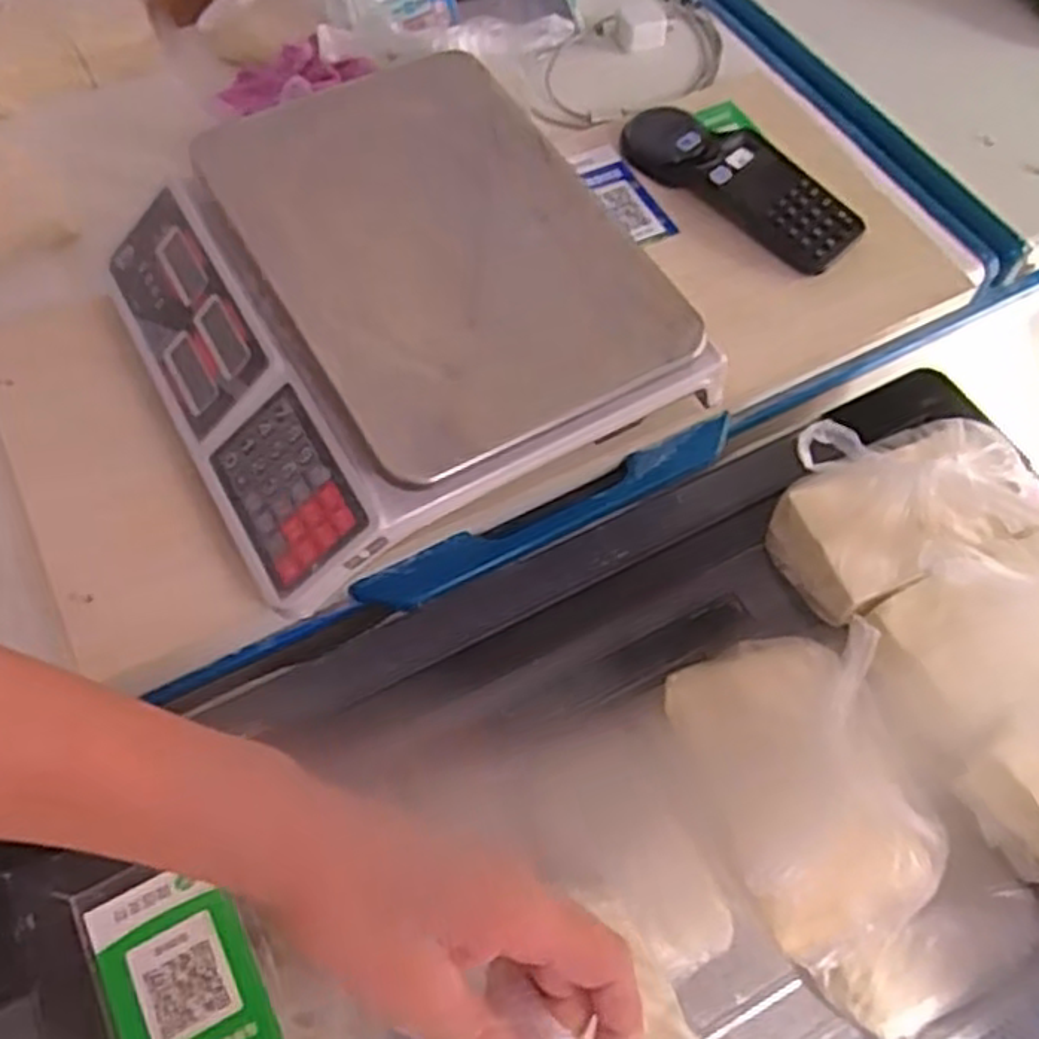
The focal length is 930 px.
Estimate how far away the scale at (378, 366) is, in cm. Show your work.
Endpoints: (200, 479), (643, 248)
True size ≈ 34.1 cm
Size in pixels = √((643 - 200)² + (479 - 248)²) = 500 px
Depth = focal length · true size / size in pixels = 930 · 34.1 / 500 = 63.4 cm
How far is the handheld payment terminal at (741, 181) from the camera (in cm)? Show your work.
Endpoints: (638, 112), (849, 246)
True size ≈ 20.6 cm
Size in pixels = √((849 - 638)² + (246 - 112)²) = 250 px
Depth = focal length · true size / size in pixels = 930 · 20.6 / 250 = 76.6 cm
